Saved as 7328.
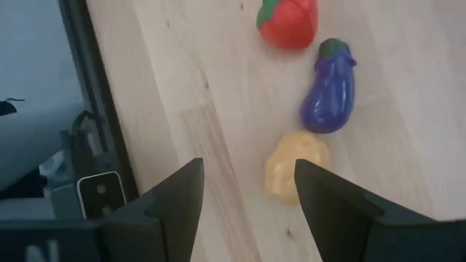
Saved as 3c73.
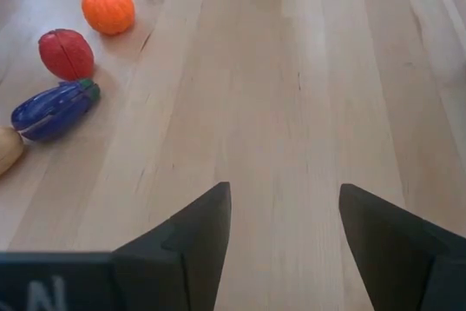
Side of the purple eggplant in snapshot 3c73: left.
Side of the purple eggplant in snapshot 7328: right.
